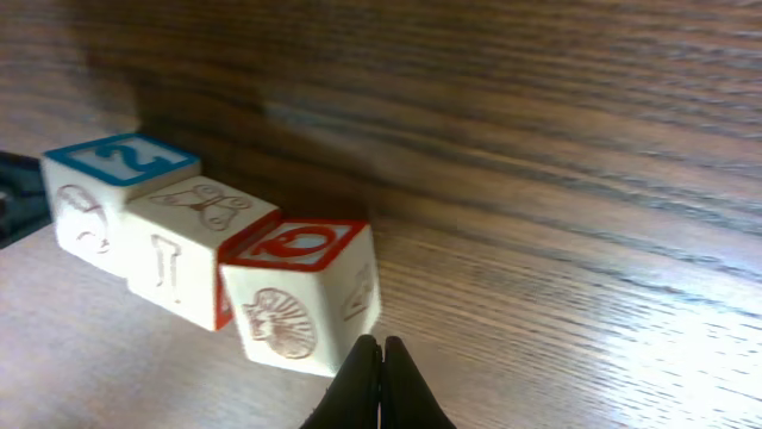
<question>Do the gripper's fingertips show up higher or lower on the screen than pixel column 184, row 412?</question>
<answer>higher</answer>
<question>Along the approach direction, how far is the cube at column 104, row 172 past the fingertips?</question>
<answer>about 2.8 centimeters</answer>
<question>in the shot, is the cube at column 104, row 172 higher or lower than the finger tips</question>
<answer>higher</answer>
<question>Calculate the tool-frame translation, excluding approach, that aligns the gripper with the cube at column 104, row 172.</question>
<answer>left 7.5 centimeters, up 3.8 centimeters</answer>
